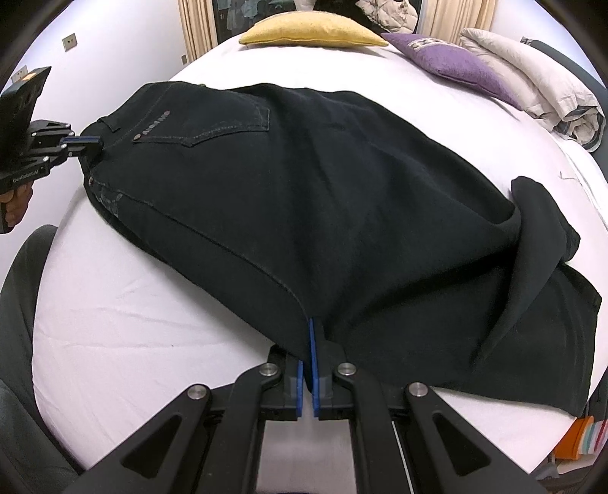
How much more depth does the spot at pixel column 481, row 138 have than the spot at pixel column 160, row 227?
[A] 5.5 inches
[B] 3.9 inches
A
Which of the two, the spot at pixel column 171, row 290 or the spot at pixel column 311, row 74, is further from the camera?
[A] the spot at pixel column 171, row 290
[B] the spot at pixel column 311, row 74
B
So how far away from us is the spot at pixel column 186, row 271 in this picture?
[A] 10.8 inches
[B] 52.5 inches
[C] 23.9 inches
[D] 4.9 inches
D
Tell me how far it is between the spot at pixel column 186, row 271 and the spot at pixel column 481, row 138.
[A] 17.9 inches
[B] 25.4 inches
A
What's the distance from my viewpoint to the spot at pixel column 143, row 319?
[A] 2.5 inches
[B] 5.1 inches
B
What's the range from the camera to the spot at pixel column 209, row 184?
[A] 5.6 inches
[B] 12.2 inches
A
